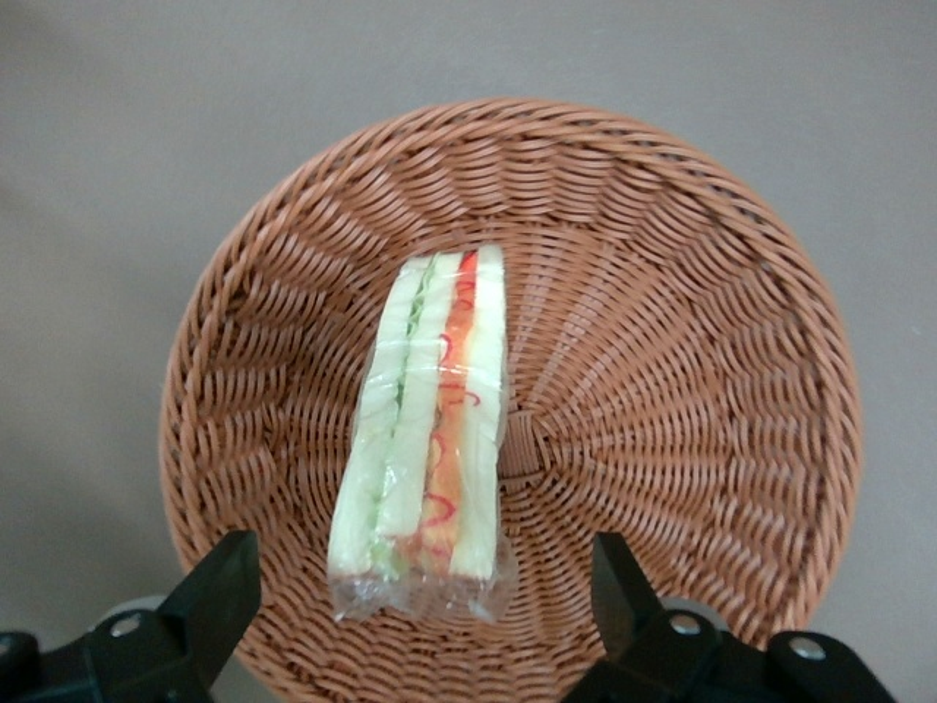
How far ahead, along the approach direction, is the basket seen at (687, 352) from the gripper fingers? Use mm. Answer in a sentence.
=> Along the tool axis, the basket seen at (687, 352) sits beyond the tool tip by 114 mm.
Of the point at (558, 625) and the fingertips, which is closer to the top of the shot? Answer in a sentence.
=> The fingertips are nearer the top of the shot than the point at (558, 625).
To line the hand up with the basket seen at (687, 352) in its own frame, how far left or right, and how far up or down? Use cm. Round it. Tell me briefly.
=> You'd move 12 cm to the right and 4 cm up.
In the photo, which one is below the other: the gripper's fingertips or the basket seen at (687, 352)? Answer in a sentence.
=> In the photo, the gripper's fingertips are below the basket seen at (687, 352).
